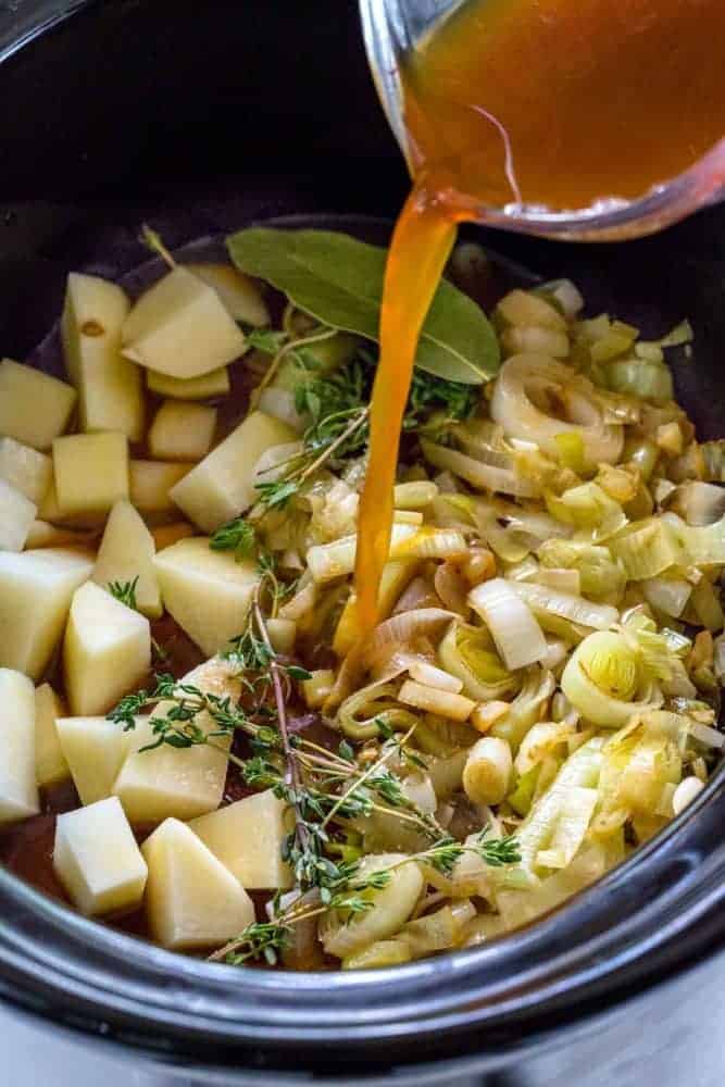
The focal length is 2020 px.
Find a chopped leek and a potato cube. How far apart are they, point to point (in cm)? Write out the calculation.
Chopped leek: pixel (607, 681), depth ≈ 51.7 cm
Potato cube: pixel (100, 357), depth ≈ 60.1 cm
Difference in the image plane ≈ 16.7 cm
Depth difference = 60.1 - 51.7 = 8.4 cm
Distance = √(difference in the image plane² + depth difference²) = √(16.7² + 8.4²) = 18.7 cm
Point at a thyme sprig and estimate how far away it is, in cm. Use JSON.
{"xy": [355, 895], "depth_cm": 48.3}
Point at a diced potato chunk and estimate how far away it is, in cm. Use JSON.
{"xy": [176, 765], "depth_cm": 51.3}
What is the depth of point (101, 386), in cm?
59.7
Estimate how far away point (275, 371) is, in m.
0.60
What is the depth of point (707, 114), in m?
0.48
